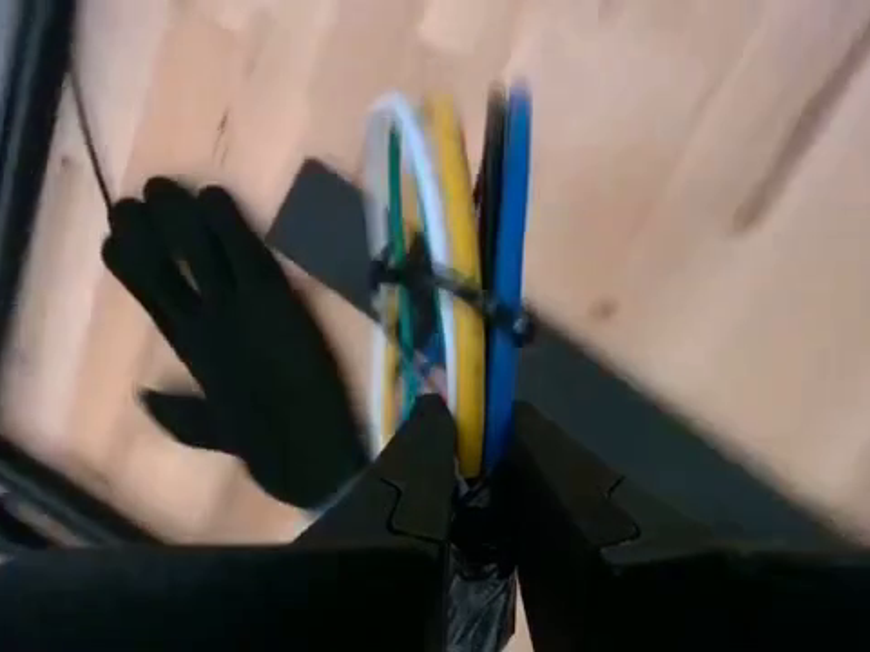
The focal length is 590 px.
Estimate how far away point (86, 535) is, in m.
0.37
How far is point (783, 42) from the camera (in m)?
0.24
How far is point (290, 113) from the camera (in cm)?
30.4
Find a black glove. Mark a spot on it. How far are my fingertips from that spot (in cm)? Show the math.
Where the fingertips would meet: pixel (483, 434), depth: about 11.0 cm
Black glove: pixel (189, 256), depth: about 32.1 cm
Forward = object depth - fingertip depth = 32.1 - 11.0 = 21.1 cm
Right of the fingertips: about -14.1 cm
Down from the fingertips: about -6.1 cm
Distance = sqrt(forward^2 + right^2 + down^2) = sqrt(21.1^2 + (-14.1)^2 + (-6.1)^2) = 26.1 cm
